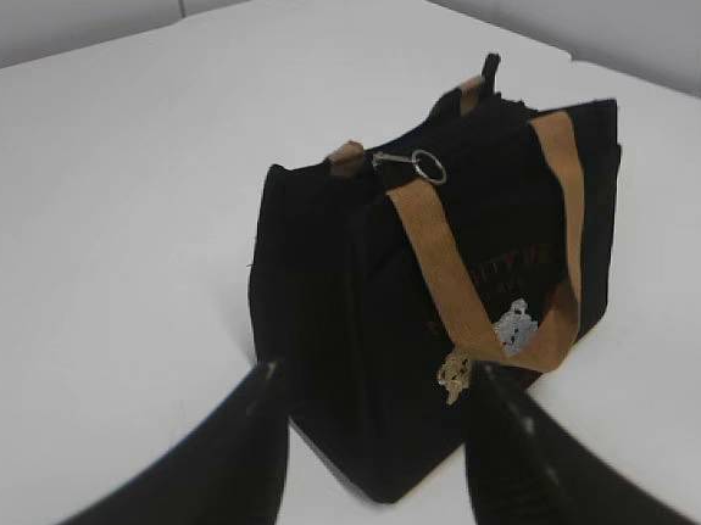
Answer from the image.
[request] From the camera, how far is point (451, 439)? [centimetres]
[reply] Looks like 32.8 cm.
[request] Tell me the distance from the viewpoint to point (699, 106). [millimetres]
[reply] It's roughly 609 mm from the lens.
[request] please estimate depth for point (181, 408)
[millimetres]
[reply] I'd estimate 377 mm.
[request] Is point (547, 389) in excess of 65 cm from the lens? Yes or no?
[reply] no
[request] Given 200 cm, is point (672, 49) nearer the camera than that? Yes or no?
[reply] yes
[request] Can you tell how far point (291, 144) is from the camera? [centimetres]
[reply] Roughly 59.1 cm from the viewpoint.
